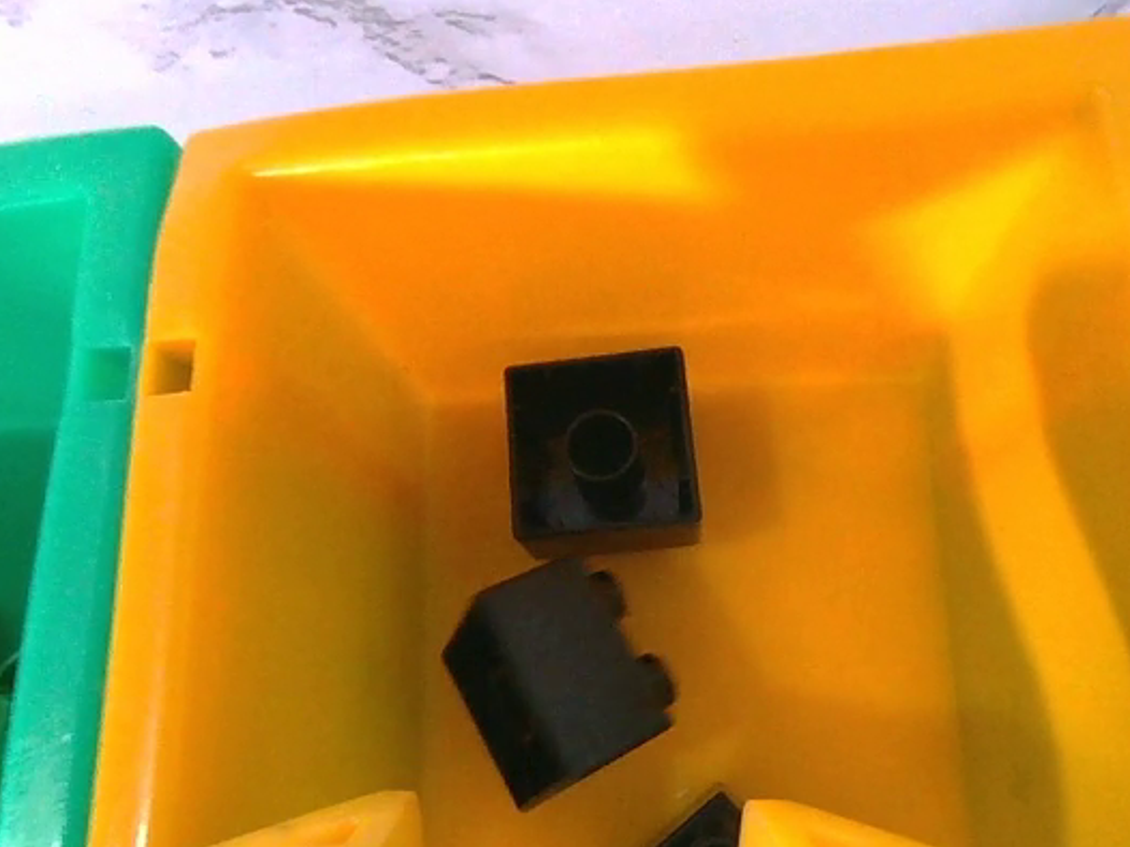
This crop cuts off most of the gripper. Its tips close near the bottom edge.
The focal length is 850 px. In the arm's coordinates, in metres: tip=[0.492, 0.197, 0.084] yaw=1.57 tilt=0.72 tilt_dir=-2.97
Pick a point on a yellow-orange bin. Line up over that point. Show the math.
Yellow-orange bin: at (299, 486)
Where the gripper would land: (635, 807)
Error right in the image ≈ -0.040 m
Error up in the image ≈ 0.045 m
Image right, in the arm's axes = (cos(yaw), sin(yaw)) = (cos(1.57), sin(1.57)) = (0.001, 1.000)
Image up, in the arm's axes = (-sin(yaw), cos(yaw)) = (-1.000, 0.001)
Move = error right * image right + error up * image up = -0.040 * (0.001, 1.000) + 0.045 * (-1.000, 0.001) = (-0.045, -0.040) m
Goal = tip + move = (0.492, 0.197) + (-0.045, -0.040) = (0.447, 0.157) m
Distance to move = sqrt((-0.045)^2 + (-0.040)^2) = 0.060 m
Lined up to begin with (within 0.02 m)? 0.060 >= 0.02, so no
